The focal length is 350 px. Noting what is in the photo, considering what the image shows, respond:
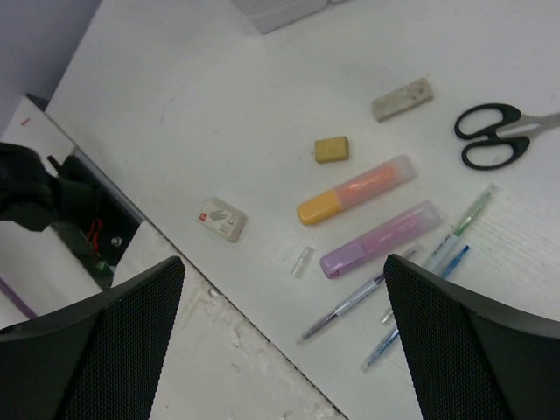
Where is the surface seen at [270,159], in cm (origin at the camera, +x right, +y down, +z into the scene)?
(-1.8, -6.3, 38.8)

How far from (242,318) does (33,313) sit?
381mm

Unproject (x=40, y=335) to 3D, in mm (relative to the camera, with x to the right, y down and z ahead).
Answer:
(-49, 24, 67)

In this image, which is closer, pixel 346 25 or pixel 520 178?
pixel 520 178

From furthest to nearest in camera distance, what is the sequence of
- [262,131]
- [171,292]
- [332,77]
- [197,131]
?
[197,131], [262,131], [332,77], [171,292]

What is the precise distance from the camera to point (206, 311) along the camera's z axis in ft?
1.283

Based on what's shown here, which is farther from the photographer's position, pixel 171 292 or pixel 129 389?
pixel 171 292

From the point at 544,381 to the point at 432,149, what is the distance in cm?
28.7

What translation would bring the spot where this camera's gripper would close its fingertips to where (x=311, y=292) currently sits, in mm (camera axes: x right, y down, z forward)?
(27, 60, 197)

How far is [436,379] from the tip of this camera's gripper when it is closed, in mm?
73

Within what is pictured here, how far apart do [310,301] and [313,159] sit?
5.78 inches

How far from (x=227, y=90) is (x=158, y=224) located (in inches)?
7.56

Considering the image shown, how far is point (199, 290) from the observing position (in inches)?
15.69

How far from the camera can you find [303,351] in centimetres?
34.3

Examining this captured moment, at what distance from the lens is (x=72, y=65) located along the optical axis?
0.579m

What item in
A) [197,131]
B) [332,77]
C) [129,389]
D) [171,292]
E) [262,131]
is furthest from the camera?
[197,131]

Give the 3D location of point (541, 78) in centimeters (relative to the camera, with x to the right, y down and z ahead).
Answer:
(21.4, -11.5, 28.6)

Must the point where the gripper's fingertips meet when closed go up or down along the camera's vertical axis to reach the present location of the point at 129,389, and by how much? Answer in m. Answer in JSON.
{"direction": "down", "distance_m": 0.033}

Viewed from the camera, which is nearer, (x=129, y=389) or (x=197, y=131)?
(x=129, y=389)

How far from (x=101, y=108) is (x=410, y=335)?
22.26 inches

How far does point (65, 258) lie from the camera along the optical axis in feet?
1.687

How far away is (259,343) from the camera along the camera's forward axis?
359 mm

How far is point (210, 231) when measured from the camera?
410 millimetres

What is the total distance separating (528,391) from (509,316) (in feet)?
0.067

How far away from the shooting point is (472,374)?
0.267 ft

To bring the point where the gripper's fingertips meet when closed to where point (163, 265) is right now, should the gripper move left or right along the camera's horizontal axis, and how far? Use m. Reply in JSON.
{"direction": "left", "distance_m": 0.046}

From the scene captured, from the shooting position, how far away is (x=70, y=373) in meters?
0.073
